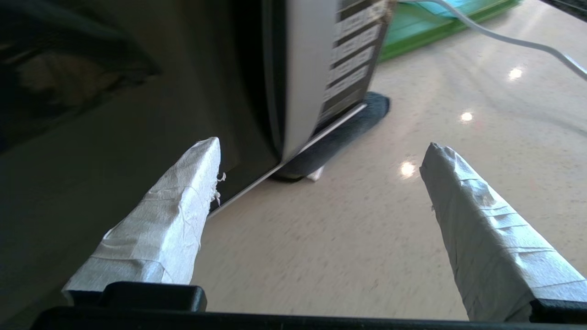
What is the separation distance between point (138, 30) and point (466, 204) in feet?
0.476

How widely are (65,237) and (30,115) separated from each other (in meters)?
0.081

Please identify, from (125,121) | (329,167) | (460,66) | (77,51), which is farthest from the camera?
(460,66)

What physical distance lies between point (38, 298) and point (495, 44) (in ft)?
1.972

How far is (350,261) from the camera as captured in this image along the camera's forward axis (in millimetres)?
265

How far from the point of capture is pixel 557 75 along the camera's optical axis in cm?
41.4

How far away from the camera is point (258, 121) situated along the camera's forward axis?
21.9 centimetres

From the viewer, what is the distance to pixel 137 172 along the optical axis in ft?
0.563

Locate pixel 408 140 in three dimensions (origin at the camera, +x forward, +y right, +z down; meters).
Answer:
(0.343, 0.132, -0.028)

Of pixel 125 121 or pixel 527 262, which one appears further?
pixel 125 121

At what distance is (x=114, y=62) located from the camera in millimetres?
127

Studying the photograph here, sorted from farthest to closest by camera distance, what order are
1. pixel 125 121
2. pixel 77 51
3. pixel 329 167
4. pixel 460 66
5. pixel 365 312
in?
pixel 460 66
pixel 329 167
pixel 365 312
pixel 125 121
pixel 77 51

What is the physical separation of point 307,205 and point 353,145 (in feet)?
0.305

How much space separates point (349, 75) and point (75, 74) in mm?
189

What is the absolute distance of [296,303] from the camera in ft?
0.804

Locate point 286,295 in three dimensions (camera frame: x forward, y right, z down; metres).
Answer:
(0.248, -0.008, 0.111)

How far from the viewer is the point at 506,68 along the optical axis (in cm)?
42.1

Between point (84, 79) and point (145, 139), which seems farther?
point (145, 139)

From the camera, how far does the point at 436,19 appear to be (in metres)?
0.424

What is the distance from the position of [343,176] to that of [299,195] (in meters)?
0.052

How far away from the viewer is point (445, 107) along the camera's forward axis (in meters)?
0.377

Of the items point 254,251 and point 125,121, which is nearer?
point 125,121

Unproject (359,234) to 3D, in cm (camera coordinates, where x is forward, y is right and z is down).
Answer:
(28.0, 6.1, 6.6)
